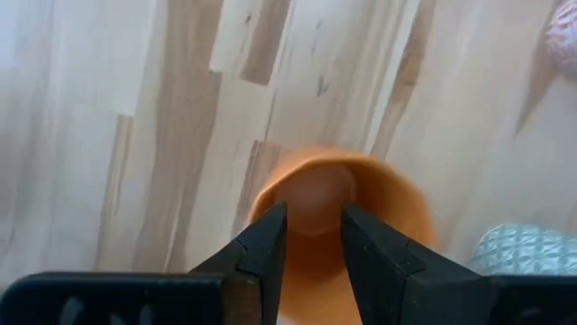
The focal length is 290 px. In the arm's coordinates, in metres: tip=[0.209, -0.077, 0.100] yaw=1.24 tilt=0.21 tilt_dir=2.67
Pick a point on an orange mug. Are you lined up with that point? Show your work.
Orange mug: at (323, 179)
Where the gripper would land: (300, 170)
Gap right in the picture ≈ 0.017 m
Gap up in the picture ≈ -0.007 m
Picture right, in the arm's axes = (cos(yaw), sin(yaw)) = (cos(1.24), sin(1.24)) = (0.325, 0.946)
Picture up, in the arm's axes = (-sin(yaw), cos(yaw)) = (-0.946, 0.325)
Move = gap right * picture right + gap up * picture up = 0.017 * (0.325, 0.946) + (-0.007) * (-0.946, 0.325) = (0.012, 0.014) m
Target = tip + move = (0.209, -0.077) + (0.012, 0.014) = (0.221, -0.063) m
Distance to move = sqrt(0.012^2 + 0.014^2) = 0.018 m
Lined up (within 0.02 m)? 0.018 < 0.02, so yes
